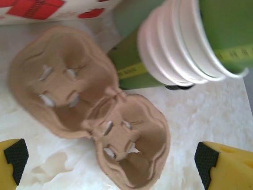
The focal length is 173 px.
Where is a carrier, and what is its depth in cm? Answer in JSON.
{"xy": [69, 89], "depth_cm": 22.0}
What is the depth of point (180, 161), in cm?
30.9
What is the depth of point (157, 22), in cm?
14.7
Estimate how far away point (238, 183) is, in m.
0.065
